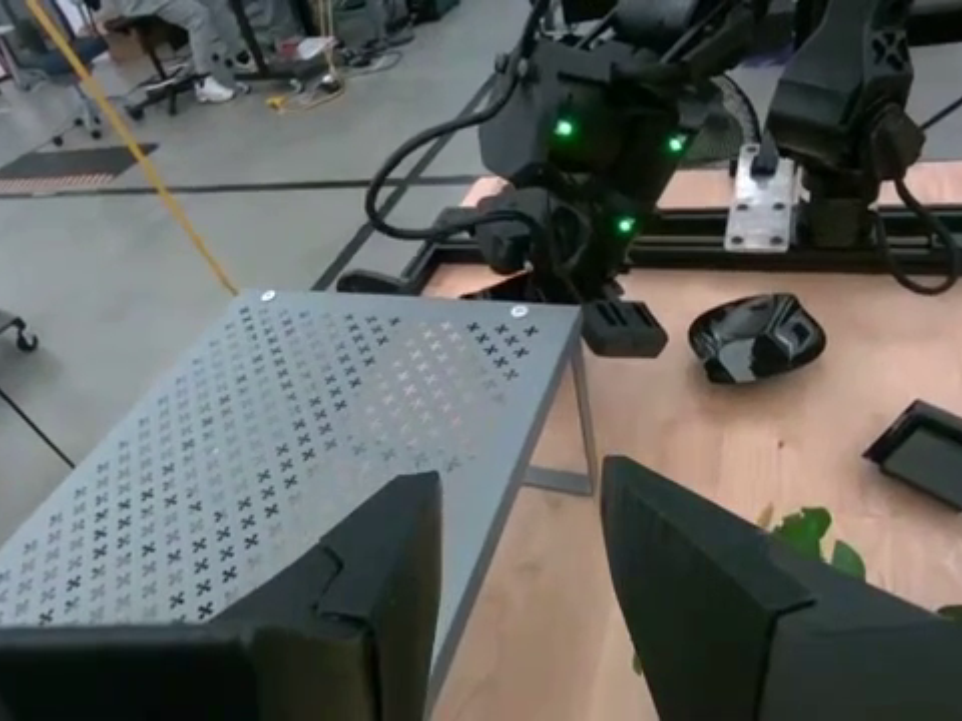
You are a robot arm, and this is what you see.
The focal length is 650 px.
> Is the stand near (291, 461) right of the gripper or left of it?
Left
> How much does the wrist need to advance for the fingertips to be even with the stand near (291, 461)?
6.7 inches
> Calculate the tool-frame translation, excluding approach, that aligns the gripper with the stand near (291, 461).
Left by 3.4 inches, then down by 3.5 inches
